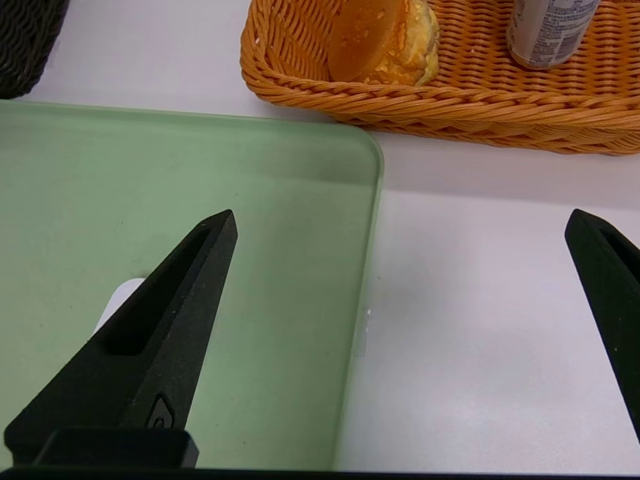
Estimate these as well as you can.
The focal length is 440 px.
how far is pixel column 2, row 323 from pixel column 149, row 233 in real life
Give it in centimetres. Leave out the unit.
11.6

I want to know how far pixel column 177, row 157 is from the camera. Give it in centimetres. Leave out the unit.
35.1

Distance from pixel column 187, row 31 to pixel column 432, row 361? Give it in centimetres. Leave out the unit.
34.8

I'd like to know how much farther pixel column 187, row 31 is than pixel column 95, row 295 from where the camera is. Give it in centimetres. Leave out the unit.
8.1

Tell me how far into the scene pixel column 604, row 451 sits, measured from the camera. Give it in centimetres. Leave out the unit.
22.7

